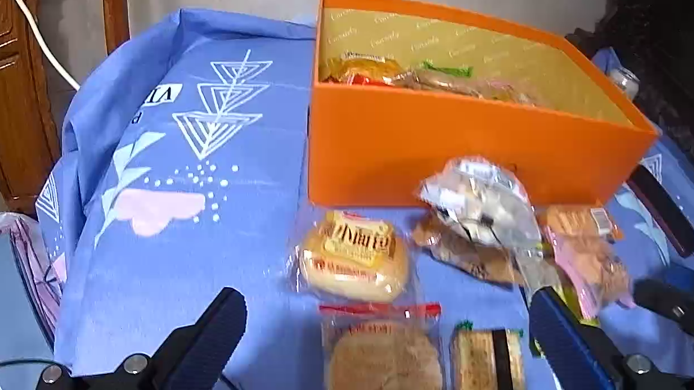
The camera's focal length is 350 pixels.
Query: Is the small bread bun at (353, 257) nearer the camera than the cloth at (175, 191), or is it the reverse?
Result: The small bread bun
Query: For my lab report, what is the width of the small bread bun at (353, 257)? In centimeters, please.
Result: 7.1 centimeters
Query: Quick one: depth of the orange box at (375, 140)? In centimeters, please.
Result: 23.5 centimeters
